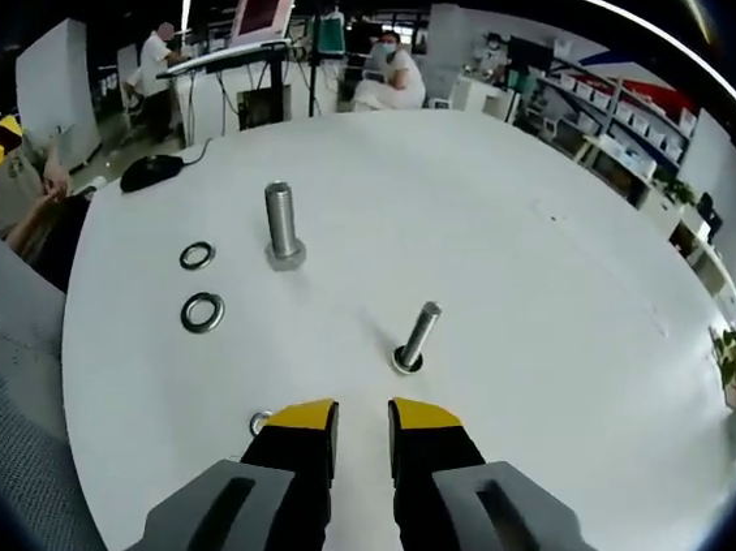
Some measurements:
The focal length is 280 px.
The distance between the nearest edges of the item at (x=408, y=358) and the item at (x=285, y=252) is 10.1 centimetres.
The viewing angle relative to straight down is 43°.
